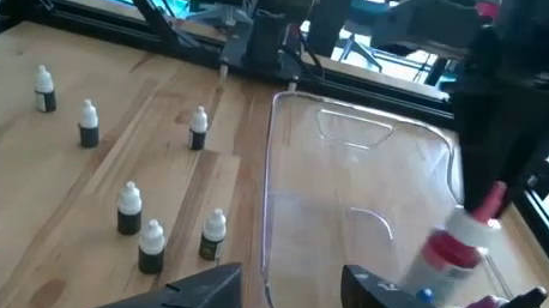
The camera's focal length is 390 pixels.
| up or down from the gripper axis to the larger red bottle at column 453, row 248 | down |
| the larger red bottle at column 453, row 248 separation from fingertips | 16.5 cm |
